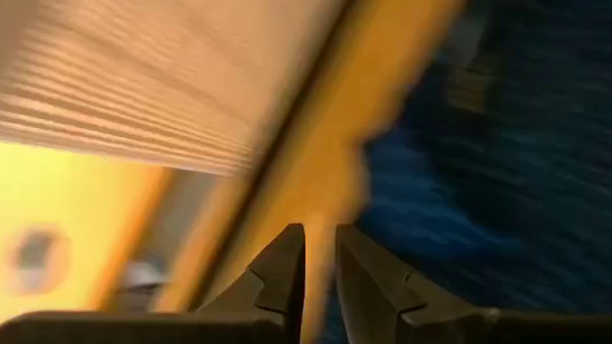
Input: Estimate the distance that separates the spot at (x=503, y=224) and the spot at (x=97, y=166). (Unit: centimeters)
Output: It's about 36.8 centimeters.
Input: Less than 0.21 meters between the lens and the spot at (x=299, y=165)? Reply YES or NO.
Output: NO
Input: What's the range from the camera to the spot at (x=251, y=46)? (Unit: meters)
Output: 0.225 meters, roughly.
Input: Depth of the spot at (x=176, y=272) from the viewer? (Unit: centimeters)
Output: Close to 30.9 centimeters.
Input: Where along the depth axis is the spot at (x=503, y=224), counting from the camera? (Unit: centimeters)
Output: Depth: 22.5 centimeters.
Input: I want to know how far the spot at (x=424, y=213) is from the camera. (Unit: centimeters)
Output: Close to 23.9 centimeters.
